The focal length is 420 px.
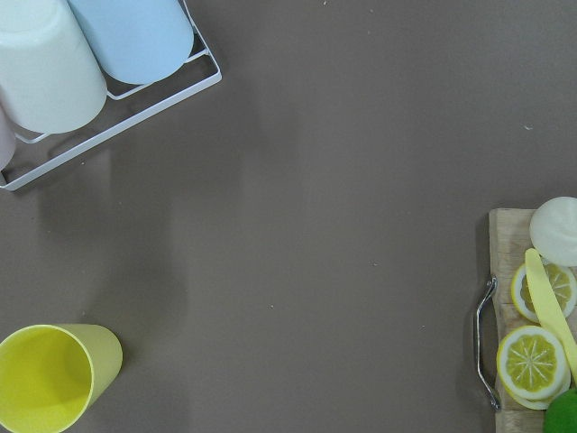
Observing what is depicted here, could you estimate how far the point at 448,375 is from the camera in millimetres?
374

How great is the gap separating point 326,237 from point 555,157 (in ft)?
0.77

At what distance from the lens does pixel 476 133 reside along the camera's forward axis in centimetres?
40.3

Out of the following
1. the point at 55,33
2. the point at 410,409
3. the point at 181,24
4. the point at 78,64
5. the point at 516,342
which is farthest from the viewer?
the point at 410,409

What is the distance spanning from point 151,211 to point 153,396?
164 mm

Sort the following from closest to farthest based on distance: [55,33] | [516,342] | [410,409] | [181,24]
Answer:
[55,33] < [181,24] < [516,342] < [410,409]

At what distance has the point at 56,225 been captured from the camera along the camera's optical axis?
38.6cm

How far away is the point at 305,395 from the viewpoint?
37.0cm

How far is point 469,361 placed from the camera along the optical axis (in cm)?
37.6

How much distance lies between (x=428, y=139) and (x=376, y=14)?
0.447 ft

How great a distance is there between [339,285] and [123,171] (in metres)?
0.23

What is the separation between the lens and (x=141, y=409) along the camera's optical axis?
366mm

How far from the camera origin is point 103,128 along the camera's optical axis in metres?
0.40

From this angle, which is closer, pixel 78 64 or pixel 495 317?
pixel 78 64

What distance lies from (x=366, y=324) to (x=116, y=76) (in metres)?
0.29

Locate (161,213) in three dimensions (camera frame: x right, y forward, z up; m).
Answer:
(-0.118, 0.389, 0.005)

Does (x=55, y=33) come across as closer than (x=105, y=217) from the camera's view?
Yes

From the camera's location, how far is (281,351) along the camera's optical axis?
14.75 inches

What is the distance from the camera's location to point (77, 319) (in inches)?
14.80

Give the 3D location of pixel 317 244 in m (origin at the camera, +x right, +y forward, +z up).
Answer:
(0.027, 0.387, -0.023)

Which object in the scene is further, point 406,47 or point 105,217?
point 406,47

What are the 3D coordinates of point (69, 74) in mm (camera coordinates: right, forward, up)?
(-145, 278, 96)

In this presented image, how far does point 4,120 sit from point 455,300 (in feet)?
1.28
